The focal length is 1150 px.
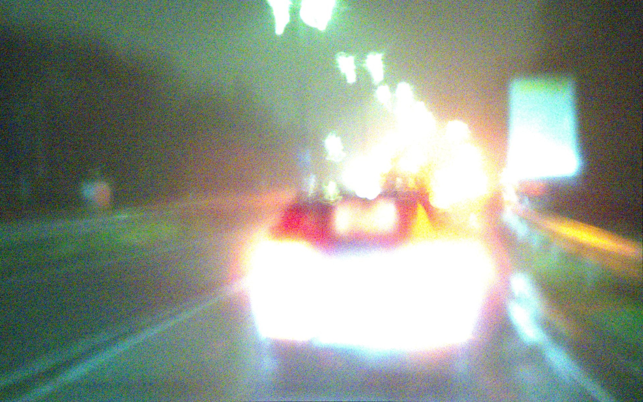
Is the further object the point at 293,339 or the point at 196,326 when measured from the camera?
the point at 196,326

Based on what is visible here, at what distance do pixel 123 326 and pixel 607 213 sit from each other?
2953 centimetres

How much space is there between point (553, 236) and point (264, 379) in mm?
32925

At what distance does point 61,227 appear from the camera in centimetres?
2293

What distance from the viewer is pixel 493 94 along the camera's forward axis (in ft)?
131

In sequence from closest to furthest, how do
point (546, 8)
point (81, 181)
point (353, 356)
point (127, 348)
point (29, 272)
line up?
point (353, 356) < point (127, 348) < point (29, 272) < point (546, 8) < point (81, 181)

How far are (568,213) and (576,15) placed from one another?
6771 millimetres

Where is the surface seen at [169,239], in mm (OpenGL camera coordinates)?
(-3863, -1090, -29581)

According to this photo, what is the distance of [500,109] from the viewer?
40.0 m

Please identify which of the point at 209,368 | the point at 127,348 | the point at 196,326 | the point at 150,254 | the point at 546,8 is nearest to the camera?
the point at 209,368

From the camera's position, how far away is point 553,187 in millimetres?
39829

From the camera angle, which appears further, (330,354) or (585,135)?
(585,135)

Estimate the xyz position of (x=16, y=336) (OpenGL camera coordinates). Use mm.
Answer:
(-3008, -1376, -11419)

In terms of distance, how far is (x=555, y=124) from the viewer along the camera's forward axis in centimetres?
3974

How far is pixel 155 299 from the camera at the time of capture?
15.2m

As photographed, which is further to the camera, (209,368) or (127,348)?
(127,348)

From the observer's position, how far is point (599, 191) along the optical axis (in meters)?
39.6

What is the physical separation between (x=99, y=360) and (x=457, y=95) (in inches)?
1227

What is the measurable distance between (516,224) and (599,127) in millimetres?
4377

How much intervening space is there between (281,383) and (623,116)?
3322cm

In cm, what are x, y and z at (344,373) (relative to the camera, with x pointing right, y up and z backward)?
(17, -121, -794)

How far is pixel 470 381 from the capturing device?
26.2ft

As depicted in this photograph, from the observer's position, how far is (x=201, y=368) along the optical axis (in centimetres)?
965
